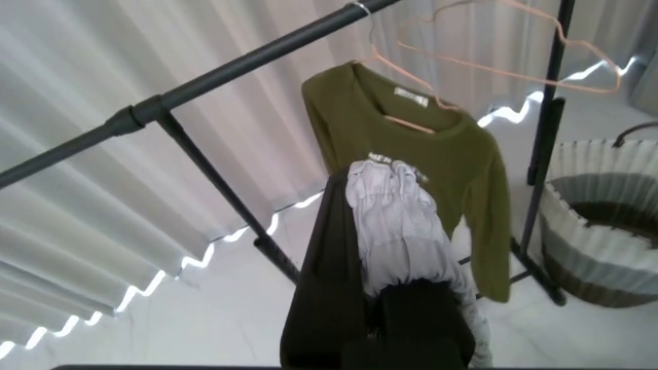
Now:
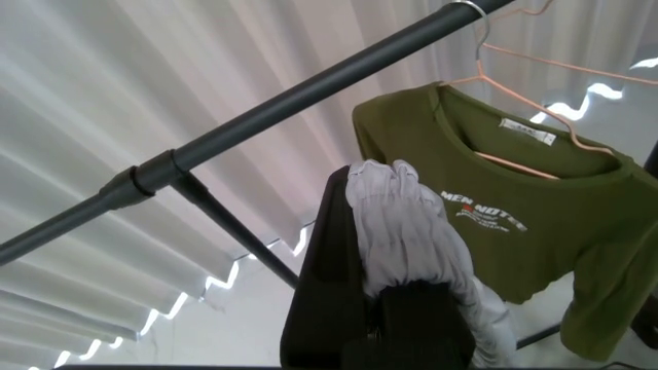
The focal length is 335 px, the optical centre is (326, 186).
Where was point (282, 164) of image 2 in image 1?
[256, 151]
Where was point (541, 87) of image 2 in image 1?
[488, 93]
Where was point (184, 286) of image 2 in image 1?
[162, 264]
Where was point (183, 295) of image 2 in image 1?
[161, 273]
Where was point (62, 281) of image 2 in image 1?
[46, 251]
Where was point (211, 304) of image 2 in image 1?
[186, 281]
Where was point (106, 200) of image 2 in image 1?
[112, 129]
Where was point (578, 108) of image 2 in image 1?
[519, 111]
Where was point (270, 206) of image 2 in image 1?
[245, 190]
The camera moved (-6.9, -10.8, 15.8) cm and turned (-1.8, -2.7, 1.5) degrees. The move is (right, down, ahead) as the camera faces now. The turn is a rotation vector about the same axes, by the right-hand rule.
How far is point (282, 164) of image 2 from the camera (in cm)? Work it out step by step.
Match in image 1: (256, 151)
Lens distortion: small
Corrected for the turn = (256, 151) rotated by (1.8, 2.7, -1.5) degrees = (271, 142)
Disparity in y = 142 − 164 = -22 px
Pixels from centre = 142 − 186 = -44 px
Depth = (focal length × move down − pixels from centre × move ahead) / disparity = (335 × (-10.8) − (-44) × 15.8) / (-22) = (-3618 − (-695.2)) / (-22) = -2922.8 / (-22) = 132.9 cm
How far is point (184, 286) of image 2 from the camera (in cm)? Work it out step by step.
Match in image 1: (162, 264)
Lens distortion: small
Corrected for the turn = (162, 264) rotated by (1.8, 2.7, -1.5) degrees = (184, 255)
Disparity in y = 255 − 286 = -31 px
Pixels from centre = 255 − 186 = 69 px
Depth = (focal length × move down − pixels from centre × move ahead) / disparity = (335 × (-10.8) − 69 × 15.8) / (-31) = (-3618 − 1090.2) / (-31) = -4708.2 / (-31) = 151.9 cm
